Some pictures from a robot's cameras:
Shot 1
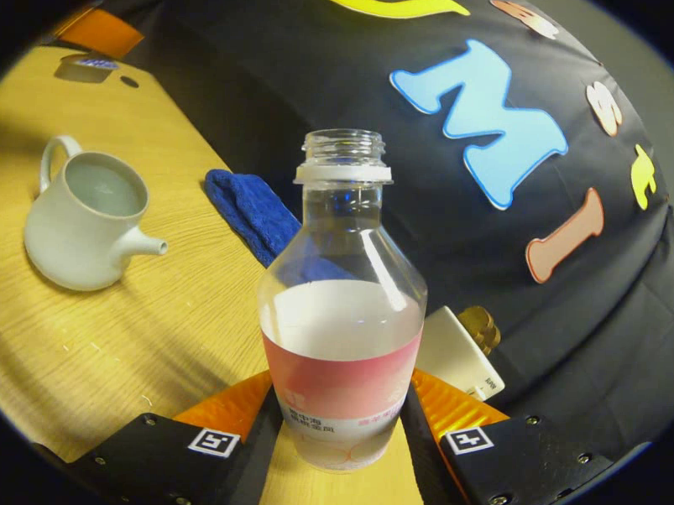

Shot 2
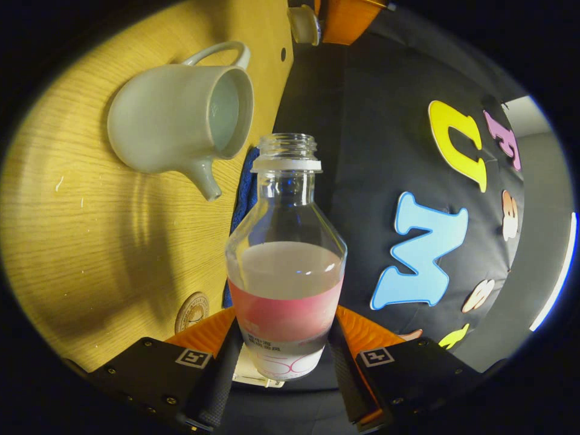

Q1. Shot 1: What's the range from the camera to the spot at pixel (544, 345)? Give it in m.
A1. 0.536 metres.

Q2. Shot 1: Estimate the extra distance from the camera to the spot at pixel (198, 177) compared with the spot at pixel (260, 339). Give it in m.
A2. 0.118 metres.

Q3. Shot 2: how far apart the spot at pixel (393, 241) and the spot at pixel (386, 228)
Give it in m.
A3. 0.050 metres.

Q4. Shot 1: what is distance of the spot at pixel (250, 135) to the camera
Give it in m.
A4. 0.426 metres.

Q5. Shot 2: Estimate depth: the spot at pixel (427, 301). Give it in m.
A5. 0.483 metres.

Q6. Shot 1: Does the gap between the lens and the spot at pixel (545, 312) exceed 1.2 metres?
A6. No.

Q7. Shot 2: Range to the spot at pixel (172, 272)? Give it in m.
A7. 0.179 metres.

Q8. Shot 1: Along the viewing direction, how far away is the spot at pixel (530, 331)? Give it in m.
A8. 0.540 metres.

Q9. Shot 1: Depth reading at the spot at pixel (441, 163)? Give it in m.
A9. 0.431 metres.

